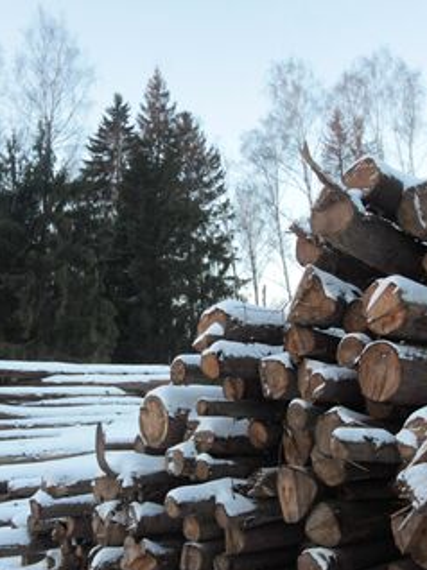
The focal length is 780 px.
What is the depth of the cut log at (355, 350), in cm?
379.3
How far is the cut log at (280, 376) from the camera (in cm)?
417.6
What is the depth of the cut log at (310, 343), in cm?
407.4
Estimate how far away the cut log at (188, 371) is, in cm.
497.3
